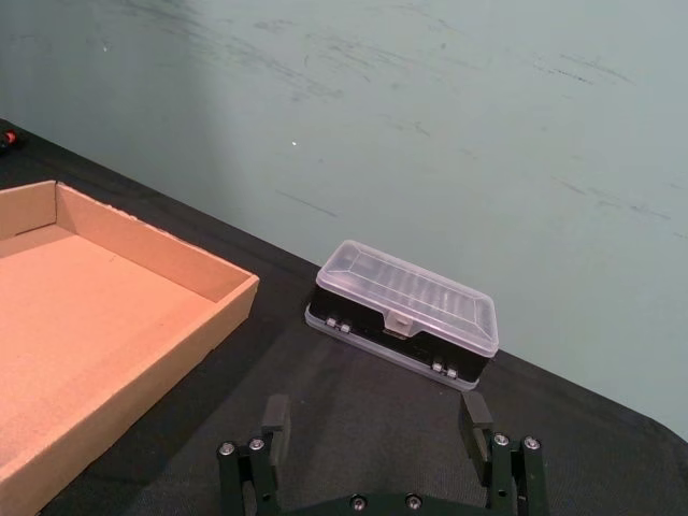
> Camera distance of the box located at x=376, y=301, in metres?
0.333 metres.
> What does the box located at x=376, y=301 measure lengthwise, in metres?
0.149 metres.
